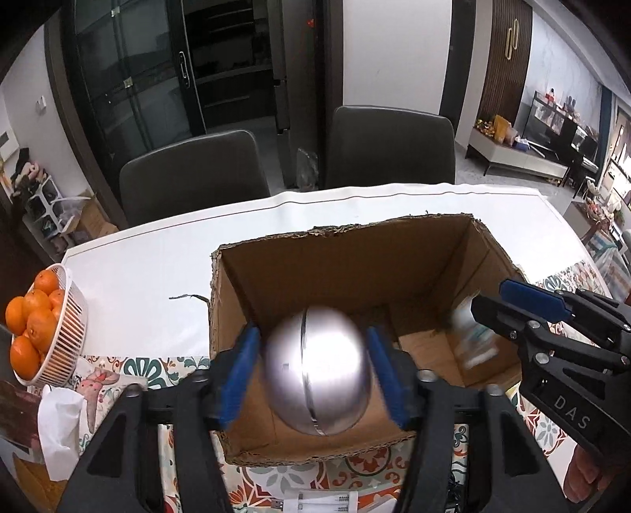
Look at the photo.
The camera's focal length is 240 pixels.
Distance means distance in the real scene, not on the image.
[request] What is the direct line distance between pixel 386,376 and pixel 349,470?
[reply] approx 19.8 cm
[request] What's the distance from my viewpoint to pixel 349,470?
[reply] 18.4 cm.
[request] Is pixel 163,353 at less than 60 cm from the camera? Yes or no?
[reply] Yes.
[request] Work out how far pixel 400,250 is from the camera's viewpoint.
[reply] Approximately 20.4 cm.
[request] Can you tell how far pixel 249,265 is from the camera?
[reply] Pixel 249,265 sits about 18.1 cm away.
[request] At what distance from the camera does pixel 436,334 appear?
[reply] 26.1 cm from the camera.
